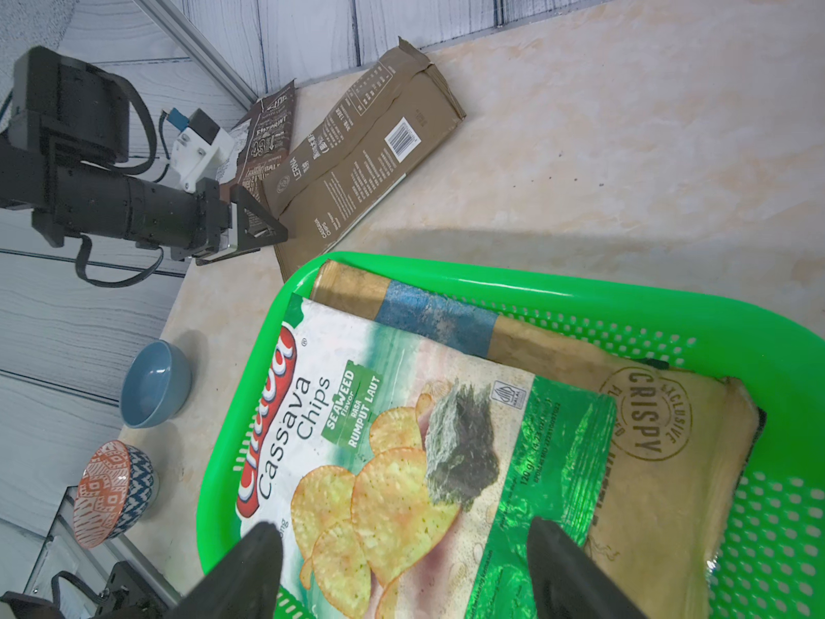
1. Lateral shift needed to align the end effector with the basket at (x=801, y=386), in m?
right 0.17 meters
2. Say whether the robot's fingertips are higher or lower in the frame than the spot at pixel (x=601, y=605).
higher
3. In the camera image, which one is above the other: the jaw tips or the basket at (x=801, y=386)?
the basket at (x=801, y=386)
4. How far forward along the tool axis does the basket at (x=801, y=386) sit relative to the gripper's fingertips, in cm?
roughly 6 centimeters
